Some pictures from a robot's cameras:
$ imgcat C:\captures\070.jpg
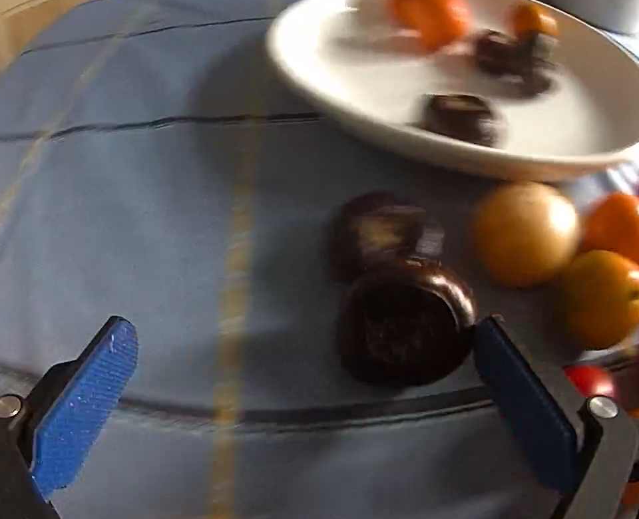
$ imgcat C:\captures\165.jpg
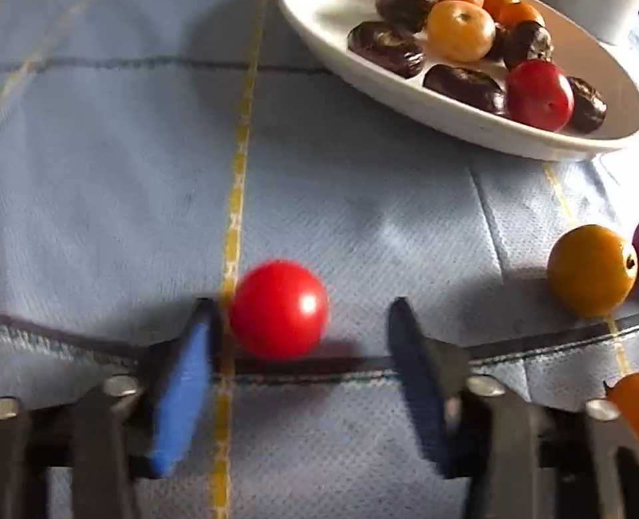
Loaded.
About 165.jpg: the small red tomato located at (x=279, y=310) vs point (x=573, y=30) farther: Point (x=573, y=30).
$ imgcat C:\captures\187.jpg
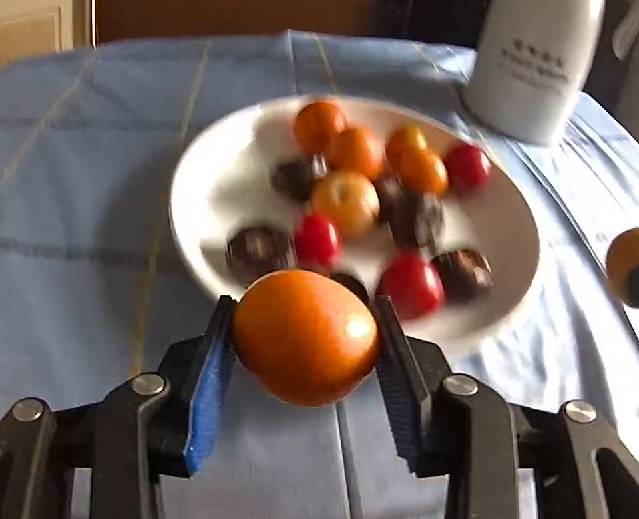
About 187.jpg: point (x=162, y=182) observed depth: 30 cm.
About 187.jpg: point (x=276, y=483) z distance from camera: 18 cm.
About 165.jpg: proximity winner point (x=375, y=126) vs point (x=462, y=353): Point (x=462, y=353).
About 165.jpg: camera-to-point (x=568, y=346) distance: 14 cm.
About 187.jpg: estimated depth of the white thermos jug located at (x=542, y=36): 34 cm.
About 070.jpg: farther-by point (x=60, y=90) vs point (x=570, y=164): 13 cm.
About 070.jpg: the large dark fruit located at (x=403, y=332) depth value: 12 cm.
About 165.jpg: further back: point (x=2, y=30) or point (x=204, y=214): Point (x=2, y=30).
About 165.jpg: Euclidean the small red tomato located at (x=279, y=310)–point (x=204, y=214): 6 cm.
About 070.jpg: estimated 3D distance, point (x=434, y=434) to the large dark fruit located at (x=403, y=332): 4 cm.
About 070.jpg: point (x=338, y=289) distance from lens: 16 cm.
